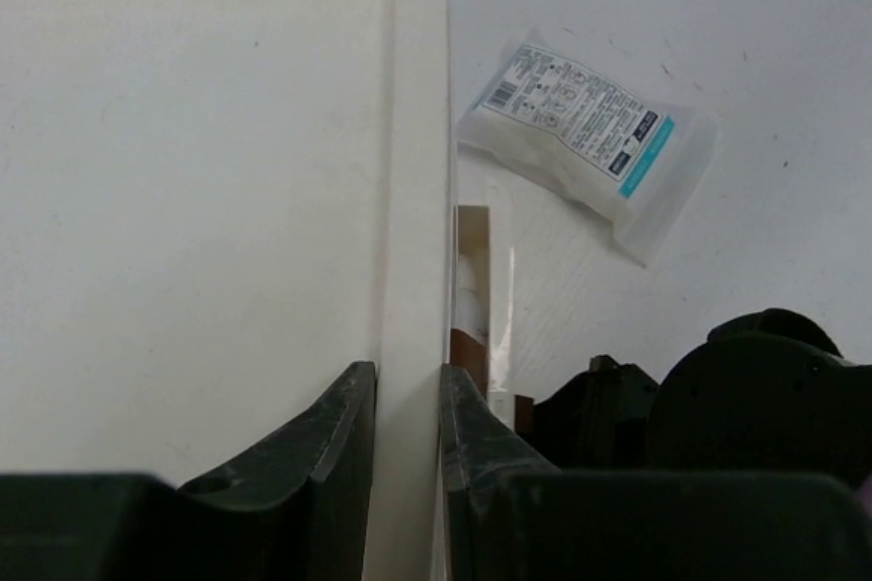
If the box @ (188, 173) were pushed sideways toward the image's middle, would it go right or left? right
Facing the same way as the lens, would the packet @ (584, 134) be off to your left or right? right
